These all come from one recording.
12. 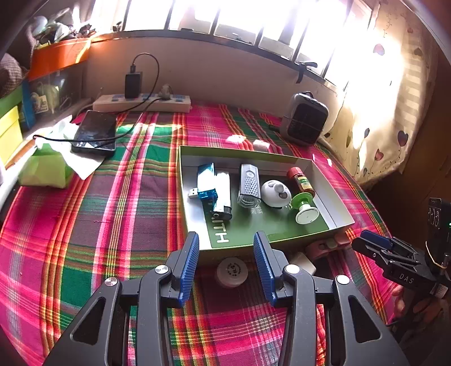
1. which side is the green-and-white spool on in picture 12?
right
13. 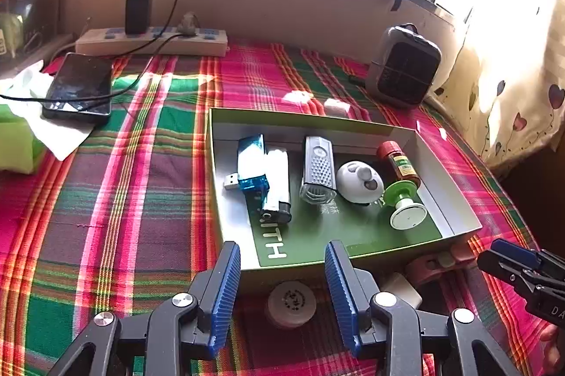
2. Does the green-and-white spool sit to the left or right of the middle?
right
